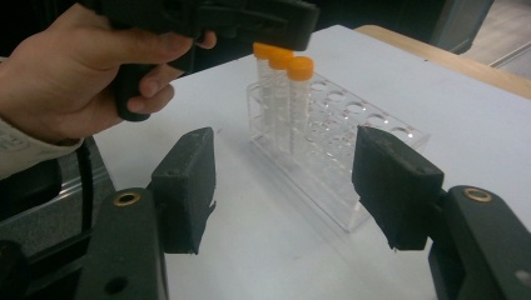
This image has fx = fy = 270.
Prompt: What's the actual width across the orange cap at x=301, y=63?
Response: ~19 millimetres

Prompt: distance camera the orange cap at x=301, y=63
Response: ~206 millimetres

